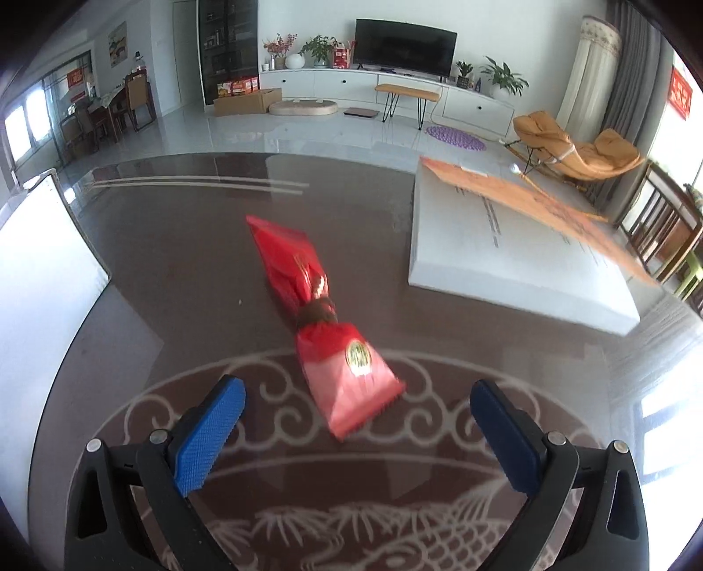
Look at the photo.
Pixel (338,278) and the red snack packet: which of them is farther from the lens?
pixel (338,278)
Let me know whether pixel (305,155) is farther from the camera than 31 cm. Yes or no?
no
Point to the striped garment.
no striped garment in view
